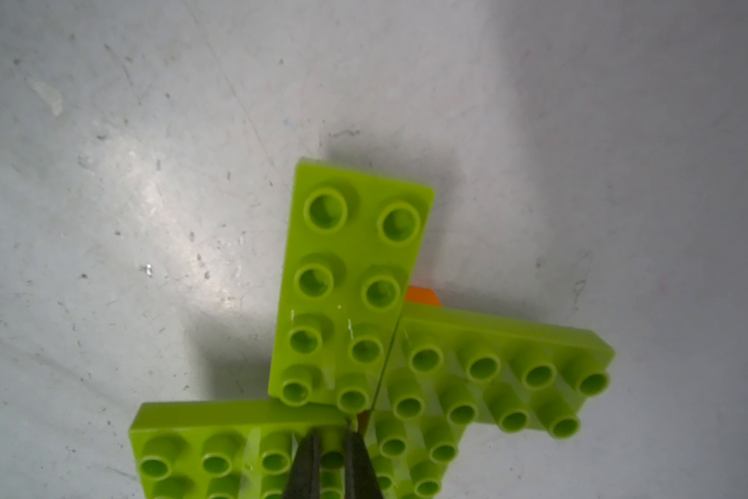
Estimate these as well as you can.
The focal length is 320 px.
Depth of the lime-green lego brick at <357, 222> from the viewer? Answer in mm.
73 mm
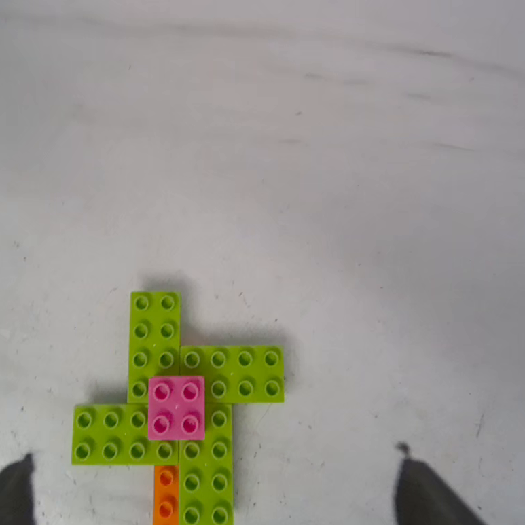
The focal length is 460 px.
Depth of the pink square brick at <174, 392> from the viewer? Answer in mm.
261 mm
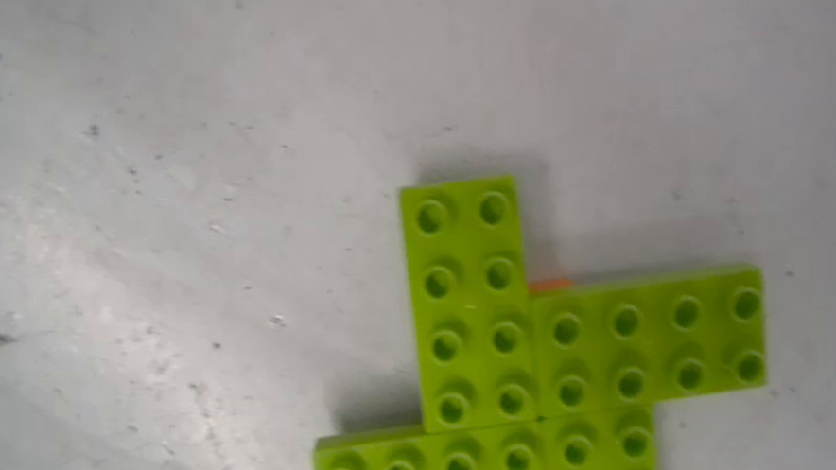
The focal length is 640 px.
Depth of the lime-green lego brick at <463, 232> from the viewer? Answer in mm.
168 mm
